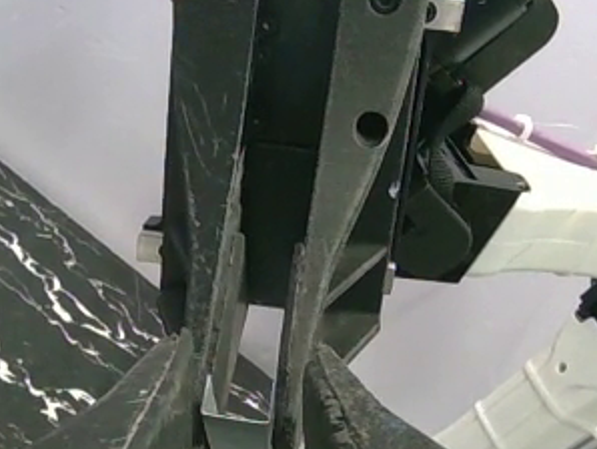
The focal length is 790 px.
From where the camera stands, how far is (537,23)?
0.320 meters

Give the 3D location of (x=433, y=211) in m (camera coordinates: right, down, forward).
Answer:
(0.055, -0.005, 0.325)

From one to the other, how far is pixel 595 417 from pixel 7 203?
53.7 centimetres

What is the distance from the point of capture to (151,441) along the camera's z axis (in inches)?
3.63

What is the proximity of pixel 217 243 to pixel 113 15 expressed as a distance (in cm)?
64.4

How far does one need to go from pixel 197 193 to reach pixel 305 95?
4.5 cm

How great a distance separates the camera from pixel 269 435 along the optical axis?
15.8 centimetres

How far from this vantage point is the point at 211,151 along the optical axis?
19.0cm

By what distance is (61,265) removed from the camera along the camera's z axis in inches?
28.58

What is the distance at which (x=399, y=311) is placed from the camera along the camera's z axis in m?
0.885

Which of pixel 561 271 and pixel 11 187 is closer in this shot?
pixel 561 271

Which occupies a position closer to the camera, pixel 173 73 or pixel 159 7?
pixel 173 73

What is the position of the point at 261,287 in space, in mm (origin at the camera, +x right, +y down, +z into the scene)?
(-11, 18, 226)

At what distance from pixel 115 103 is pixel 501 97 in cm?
38.0

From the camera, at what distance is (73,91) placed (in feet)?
2.609

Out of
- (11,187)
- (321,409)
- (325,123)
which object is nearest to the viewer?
(321,409)

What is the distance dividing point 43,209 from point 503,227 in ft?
1.766

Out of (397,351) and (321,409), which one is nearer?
(321,409)

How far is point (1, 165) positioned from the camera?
77.0 centimetres

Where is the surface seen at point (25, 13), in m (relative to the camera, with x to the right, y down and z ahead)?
(-0.270, -0.208, 0.768)

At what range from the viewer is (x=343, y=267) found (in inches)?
7.90

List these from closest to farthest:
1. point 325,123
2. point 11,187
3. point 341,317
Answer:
point 325,123 < point 341,317 < point 11,187

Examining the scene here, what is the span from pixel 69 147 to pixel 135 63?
0.382 ft
